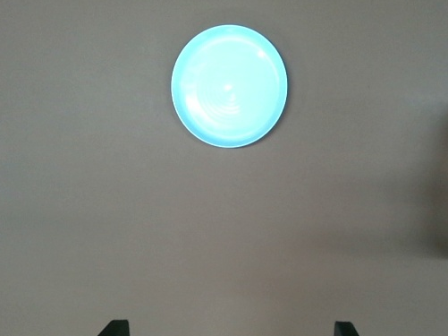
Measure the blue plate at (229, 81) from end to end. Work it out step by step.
Actual span: about 18.6 cm
Edges: (229, 25), (229, 147)
Span in the image = 147 - 25 = 122 px
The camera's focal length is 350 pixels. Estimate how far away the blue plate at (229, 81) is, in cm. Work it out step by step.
Depth = focal length * actual span / span in the image = 350 * 18.6 / 122 = 53.4 cm
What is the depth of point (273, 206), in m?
0.598
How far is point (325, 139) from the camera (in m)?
0.568
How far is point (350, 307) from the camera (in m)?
0.624
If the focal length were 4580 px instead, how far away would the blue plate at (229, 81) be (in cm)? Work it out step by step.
Depth = focal length * actual span / span in the image = 4580 * 18.6 / 122 = 698.3 cm
